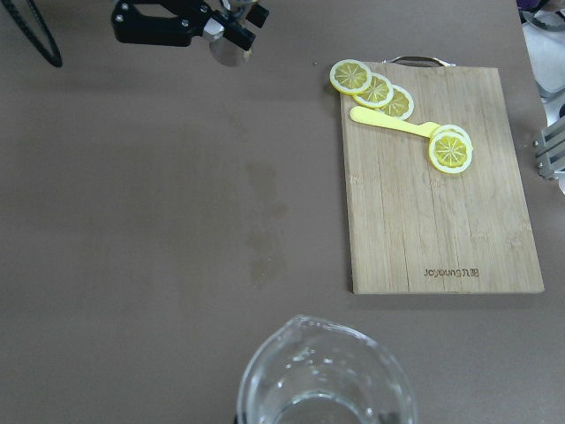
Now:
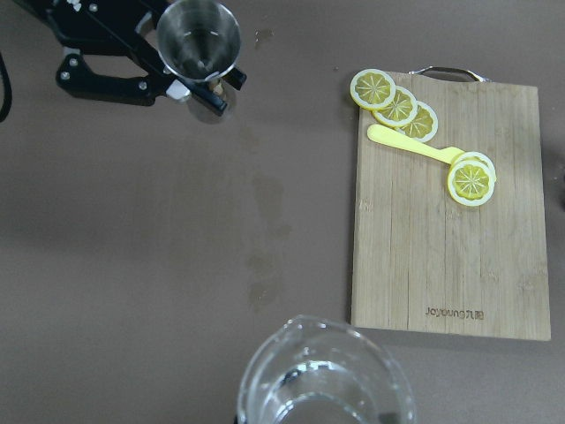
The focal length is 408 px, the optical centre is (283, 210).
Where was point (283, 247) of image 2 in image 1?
[281, 225]
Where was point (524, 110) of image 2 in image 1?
[489, 88]
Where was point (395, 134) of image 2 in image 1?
[376, 114]
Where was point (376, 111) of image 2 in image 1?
[356, 95]
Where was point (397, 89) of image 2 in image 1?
[373, 75]
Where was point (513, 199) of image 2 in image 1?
[490, 165]
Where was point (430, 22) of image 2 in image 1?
[395, 20]
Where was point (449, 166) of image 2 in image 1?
[429, 139]
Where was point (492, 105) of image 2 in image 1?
[459, 85]
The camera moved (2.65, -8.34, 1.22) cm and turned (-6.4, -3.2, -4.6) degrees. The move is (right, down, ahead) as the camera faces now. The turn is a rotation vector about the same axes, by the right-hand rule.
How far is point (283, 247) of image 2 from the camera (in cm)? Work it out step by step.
Match in image 1: (281, 225)
Lens distortion: small
Without the rotation = (281, 225) rotated by (6.4, 3.2, 4.6) degrees = (304, 180)
Shift in y = 180 - 247 = -67 px
Pixels from centre = 180 - 210 = -30 px
Depth = (focal length × move down - pixels from centre × move ahead) / shift = (408 × (-8.34) - (-30) × 1.22) / (-67) = (-3402.72 - (-36.6)) / (-67) = -3366.12 / (-67) = 50.2 cm
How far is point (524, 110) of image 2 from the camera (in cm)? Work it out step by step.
Match in image 1: (489, 88)
Lens distortion: small
Without the rotation = (489, 88) rotated by (6.4, 3.2, 4.6) degrees = (539, 51)
Shift in y = 51 - 110 = -59 px
Pixels from centre = 51 - 210 = -159 px
Depth = (focal length × move down - pixels from centre × move ahead) / shift = (408 × (-8.34) - (-159) × 1.22) / (-59) = (-3402.72 - (-193.98)) / (-59) = -3208.74 / (-59) = 54.4 cm
